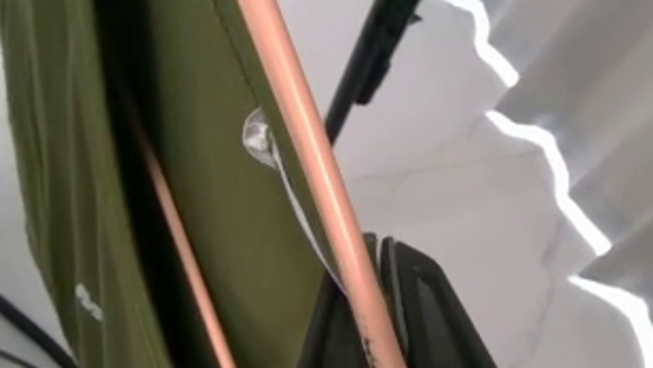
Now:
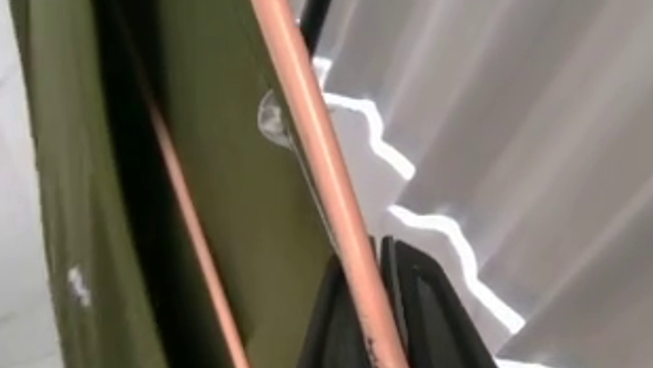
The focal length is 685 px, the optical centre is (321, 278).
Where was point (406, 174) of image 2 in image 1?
[508, 80]
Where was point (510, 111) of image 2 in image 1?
[635, 17]
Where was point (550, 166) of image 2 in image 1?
out of view
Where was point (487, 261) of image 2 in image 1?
[580, 179]
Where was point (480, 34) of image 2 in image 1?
out of view
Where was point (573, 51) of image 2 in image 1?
out of view
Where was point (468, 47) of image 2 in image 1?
out of view
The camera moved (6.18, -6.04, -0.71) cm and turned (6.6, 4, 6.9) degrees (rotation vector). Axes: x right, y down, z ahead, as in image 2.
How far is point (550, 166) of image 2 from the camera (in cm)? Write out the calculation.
In image 1: out of view, so can't triangulate
Depth ≈ 124.6 cm
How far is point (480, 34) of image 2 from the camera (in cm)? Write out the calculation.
In image 1: out of view, so can't triangulate
Depth ≈ 127.3 cm
